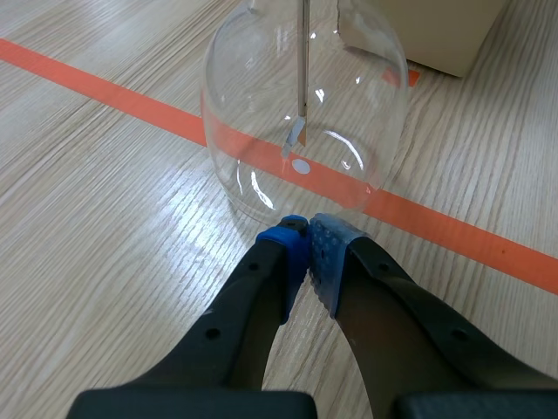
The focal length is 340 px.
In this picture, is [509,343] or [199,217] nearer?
[509,343]

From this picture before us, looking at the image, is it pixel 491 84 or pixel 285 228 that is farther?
pixel 491 84

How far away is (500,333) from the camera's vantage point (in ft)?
0.503

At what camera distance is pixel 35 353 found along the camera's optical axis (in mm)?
155

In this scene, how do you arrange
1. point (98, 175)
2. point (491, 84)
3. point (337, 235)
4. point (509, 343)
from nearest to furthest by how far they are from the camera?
point (337, 235), point (509, 343), point (98, 175), point (491, 84)

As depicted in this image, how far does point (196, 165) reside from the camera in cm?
21.0

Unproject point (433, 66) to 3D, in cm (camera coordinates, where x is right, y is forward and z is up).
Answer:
(11.1, 24.8, 10.9)

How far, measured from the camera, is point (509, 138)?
215mm

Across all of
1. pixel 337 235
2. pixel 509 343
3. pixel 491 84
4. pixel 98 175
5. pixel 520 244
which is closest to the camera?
pixel 337 235

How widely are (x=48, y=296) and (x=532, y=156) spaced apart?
0.927ft

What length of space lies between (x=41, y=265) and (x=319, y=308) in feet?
0.478

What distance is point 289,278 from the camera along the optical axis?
0.427 ft

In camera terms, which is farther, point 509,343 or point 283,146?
point 283,146

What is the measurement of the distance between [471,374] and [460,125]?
7.84 inches

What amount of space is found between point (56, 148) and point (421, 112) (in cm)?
24.3

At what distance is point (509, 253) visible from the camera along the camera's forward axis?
0.174 metres

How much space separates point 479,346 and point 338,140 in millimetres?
157

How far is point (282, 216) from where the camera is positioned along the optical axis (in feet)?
0.613

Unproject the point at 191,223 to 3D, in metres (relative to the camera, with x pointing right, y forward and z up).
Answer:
(-0.050, 0.188, -0.004)

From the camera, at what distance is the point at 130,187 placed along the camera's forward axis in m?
0.202

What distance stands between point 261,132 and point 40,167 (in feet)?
0.463

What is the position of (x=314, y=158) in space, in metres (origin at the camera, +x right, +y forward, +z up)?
(0.019, 0.205, 0.035)

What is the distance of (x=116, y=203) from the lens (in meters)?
0.197
